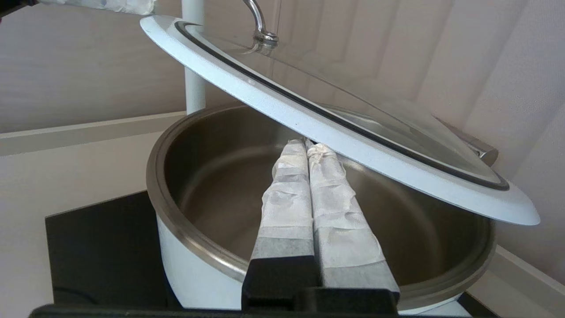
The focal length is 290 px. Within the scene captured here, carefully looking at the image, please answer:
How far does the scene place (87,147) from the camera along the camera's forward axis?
457 millimetres

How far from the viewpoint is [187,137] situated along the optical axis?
0.328 metres

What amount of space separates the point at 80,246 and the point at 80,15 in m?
0.360

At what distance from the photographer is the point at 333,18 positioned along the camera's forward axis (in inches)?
21.20

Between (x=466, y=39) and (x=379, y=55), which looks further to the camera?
(x=379, y=55)

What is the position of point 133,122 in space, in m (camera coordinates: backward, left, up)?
(-0.502, 0.267, 0.068)

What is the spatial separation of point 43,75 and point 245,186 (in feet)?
1.215

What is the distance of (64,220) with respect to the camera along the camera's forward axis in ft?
1.072

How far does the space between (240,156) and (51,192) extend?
246 millimetres

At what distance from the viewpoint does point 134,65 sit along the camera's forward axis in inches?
20.01

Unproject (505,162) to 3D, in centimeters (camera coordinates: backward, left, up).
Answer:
(-34.8, -27.4, -0.2)

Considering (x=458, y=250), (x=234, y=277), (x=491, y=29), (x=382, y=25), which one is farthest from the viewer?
(x=382, y=25)

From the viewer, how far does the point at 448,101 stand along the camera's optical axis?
15.49 inches

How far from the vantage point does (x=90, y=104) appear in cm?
49.4

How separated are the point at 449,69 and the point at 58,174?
56.2cm

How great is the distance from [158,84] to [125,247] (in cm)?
34.5

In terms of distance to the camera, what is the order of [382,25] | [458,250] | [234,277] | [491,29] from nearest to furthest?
[234,277]
[458,250]
[491,29]
[382,25]

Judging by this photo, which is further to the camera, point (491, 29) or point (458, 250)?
point (491, 29)

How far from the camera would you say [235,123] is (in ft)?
1.303

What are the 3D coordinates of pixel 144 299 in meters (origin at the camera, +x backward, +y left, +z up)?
(-0.261, 0.130, -0.129)

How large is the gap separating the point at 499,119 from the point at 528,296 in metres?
0.214

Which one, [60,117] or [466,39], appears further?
[60,117]

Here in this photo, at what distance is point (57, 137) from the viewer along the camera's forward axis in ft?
1.457
